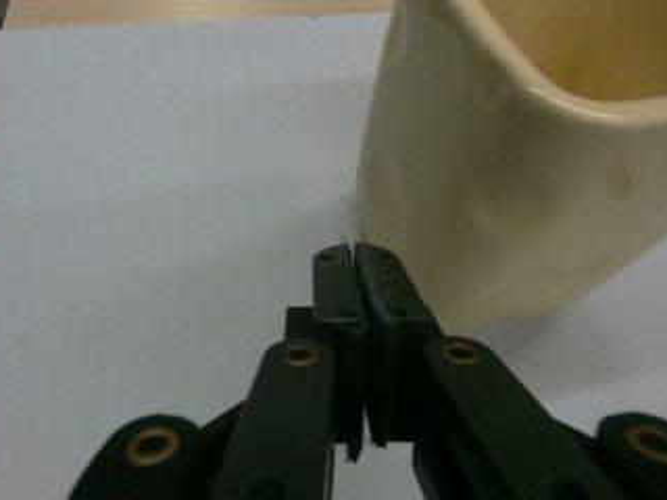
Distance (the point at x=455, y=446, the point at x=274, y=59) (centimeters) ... 25.0
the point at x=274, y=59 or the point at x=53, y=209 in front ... point at x=53, y=209
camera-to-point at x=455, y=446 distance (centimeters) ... 5.9
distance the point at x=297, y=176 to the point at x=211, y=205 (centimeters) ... 4.3
